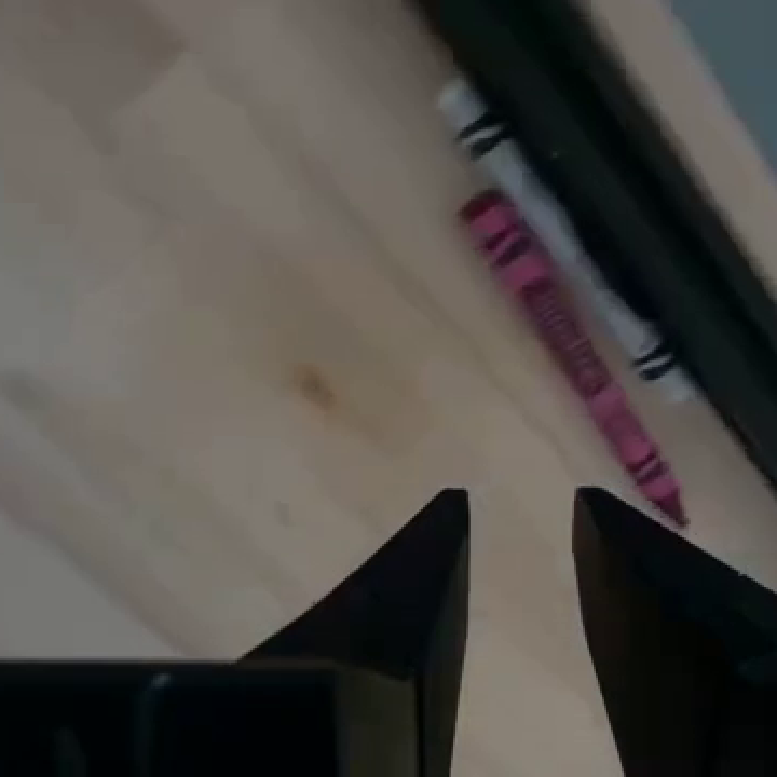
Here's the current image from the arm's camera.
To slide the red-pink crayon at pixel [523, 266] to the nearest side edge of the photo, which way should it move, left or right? right
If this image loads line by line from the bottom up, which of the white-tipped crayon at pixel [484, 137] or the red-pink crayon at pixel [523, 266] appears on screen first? the red-pink crayon
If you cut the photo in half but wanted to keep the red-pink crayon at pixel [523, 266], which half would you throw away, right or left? left
